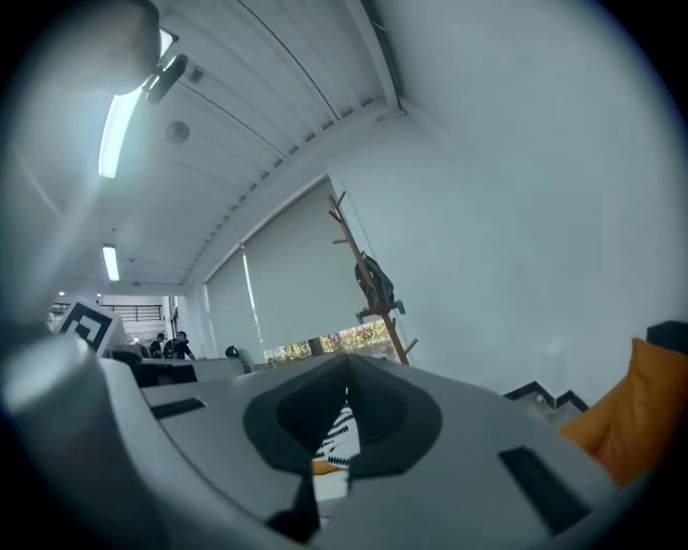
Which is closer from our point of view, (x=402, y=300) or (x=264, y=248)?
(x=402, y=300)

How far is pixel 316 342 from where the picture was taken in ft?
4.87

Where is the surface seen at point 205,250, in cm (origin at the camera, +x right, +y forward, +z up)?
(-235.2, 221.2, 42.8)

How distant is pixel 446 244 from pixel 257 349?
2.22 metres

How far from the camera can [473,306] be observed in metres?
0.86

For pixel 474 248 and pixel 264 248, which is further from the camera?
pixel 264 248

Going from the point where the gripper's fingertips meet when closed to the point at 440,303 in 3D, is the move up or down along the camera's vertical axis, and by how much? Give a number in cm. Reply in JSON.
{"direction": "down", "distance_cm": 12.0}

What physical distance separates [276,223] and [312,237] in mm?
583

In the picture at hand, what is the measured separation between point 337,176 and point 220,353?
119.64 inches

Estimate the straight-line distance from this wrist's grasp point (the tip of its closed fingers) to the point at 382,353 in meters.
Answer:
1.33

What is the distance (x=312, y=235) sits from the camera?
1.55 m

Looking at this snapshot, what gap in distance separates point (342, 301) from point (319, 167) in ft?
4.49

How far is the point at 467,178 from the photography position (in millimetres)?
935

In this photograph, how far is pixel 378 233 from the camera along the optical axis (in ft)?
3.89

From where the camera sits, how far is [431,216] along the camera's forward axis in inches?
40.74

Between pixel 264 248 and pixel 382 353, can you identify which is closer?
pixel 382 353

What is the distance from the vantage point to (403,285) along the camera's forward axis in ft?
3.52

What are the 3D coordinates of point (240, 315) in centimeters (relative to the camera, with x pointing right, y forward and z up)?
(-142.7, 192.9, -51.8)

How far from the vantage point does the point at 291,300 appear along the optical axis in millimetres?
1585

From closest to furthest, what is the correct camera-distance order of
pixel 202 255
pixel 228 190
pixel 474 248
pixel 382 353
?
pixel 474 248 → pixel 382 353 → pixel 228 190 → pixel 202 255

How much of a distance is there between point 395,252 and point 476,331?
2.454 feet

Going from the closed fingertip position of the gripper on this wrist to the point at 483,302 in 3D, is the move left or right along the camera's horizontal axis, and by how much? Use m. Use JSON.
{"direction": "right", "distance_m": 0.846}

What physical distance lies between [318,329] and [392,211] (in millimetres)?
1177

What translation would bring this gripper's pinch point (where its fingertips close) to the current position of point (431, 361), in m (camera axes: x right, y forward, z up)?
(0.563, 0.835, -0.509)

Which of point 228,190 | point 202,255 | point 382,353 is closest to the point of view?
point 382,353

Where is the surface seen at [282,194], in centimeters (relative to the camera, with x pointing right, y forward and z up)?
(-73.3, 166.1, 92.0)

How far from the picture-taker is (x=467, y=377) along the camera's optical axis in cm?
82.1
